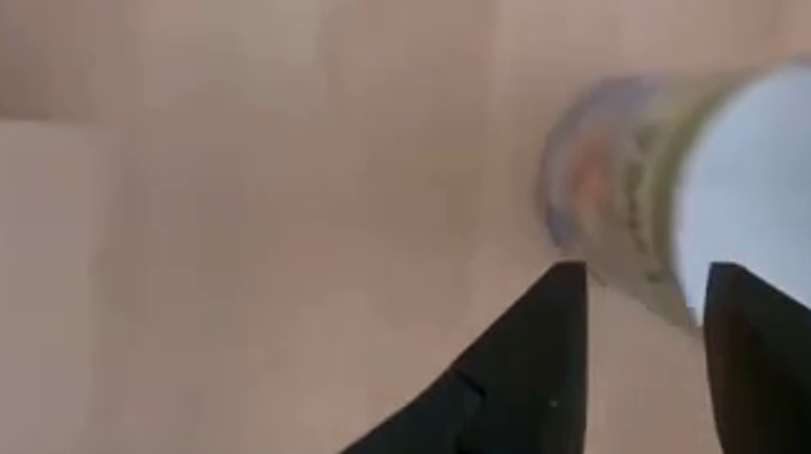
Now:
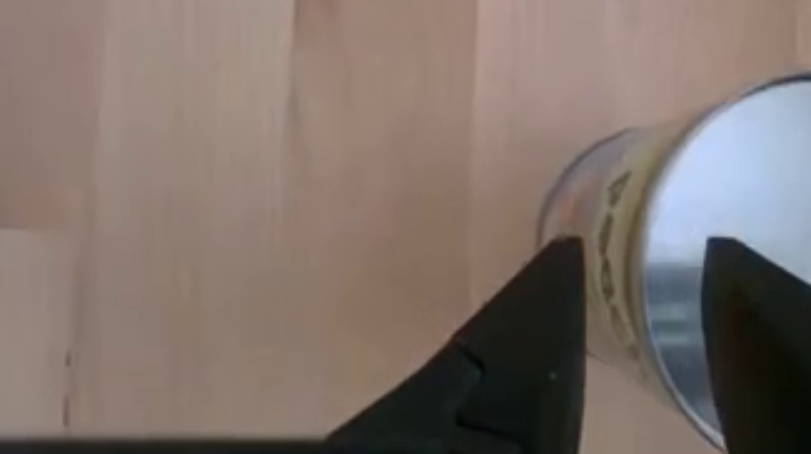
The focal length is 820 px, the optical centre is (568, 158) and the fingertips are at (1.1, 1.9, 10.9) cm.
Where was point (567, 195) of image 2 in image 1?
[580, 134]
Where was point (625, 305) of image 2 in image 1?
[660, 237]
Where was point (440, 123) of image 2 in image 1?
[465, 52]
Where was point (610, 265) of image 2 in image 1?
[637, 205]
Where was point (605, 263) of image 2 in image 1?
[631, 202]
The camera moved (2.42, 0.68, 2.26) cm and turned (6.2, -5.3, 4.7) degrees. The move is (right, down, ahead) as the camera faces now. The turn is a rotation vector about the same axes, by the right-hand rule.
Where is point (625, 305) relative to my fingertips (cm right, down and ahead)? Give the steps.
Same point in image 1: (660, 237)
Lens distortion: small
Without the rotation = (660, 237) rotated by (-6.2, 5.3, -4.7) degrees = (750, 318)
Disparity in x = 750 − 625 = 125 px
Pixels from centre = 750 − 568 = 182 px
Depth = (focal length × move right − pixels from centre × move ahead) ÷ disparity = (820 × 2.42 − 182 × 2.26) ÷ 125 = (1984.4 − 411.32) ÷ 125 = 1573.08 ÷ 125 = 12.6 cm
Right of the camera = (x − centre x) × depth ÷ focal length = (625 − 568) × 12.6 ÷ 820 = 0.9 cm
Down from the camera = (y − centre y) × depth ÷ focal length = (305 − 158) × 12.6 ÷ 820 = 2.3 cm
From the fingertips = (right, down, depth) − fingertips = (0.9, 2.3, 12.6) − (1.1, 1.9, 10.9) = (-0.2, 0.4, 1.7) cm
Would the fingertips close on that exact spot? maybe
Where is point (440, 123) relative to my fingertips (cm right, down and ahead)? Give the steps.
Same point in image 1: (465, 52)
Lens distortion: small
Without the rotation = (465, 52) rotated by (-6.2, 5.3, -4.7) degrees = (537, 147)
Disparity in x = 537 − 440 = 97 px
Pixels from centre = 537 − 568 = -31 px
Depth = (focal length × move right − pixels from centre × move ahead) ÷ disparity = (820 × 2.42 − (-31) × 2.26) ÷ 97 = (1984.4 − (-70.06)) ÷ 97 = 2054.46 ÷ 97 = 21.2 cm
Right of the camera = (x − centre x) × depth ÷ focal length = (440 − 568) × 21.2 ÷ 820 = -3.3 cm
Down from the camera = (y − centre y) × depth ÷ focal length = (123 − 158) × 21.2 ÷ 820 = -0.9 cm
From the fingertips = (right, down, depth) − fingertips = (-3.3, -0.9, 21.2) − (1.1, 1.9, 10.9) = (-4.4, -2.8, 10.3) cm
Would the fingertips close on that exact spot? no
